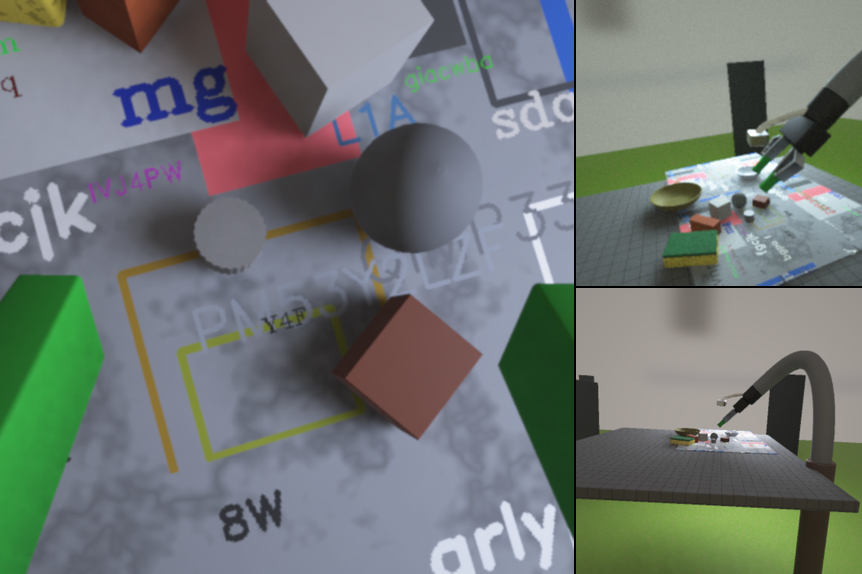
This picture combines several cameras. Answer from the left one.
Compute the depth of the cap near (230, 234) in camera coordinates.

Its depth is about 15.4 cm.

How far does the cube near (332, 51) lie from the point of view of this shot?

That's 14.2 cm.

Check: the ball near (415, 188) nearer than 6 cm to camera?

No

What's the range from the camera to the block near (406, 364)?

Estimated at 15.7 cm.

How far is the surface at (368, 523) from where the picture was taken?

The camera is 17.1 cm from the surface at (368, 523).

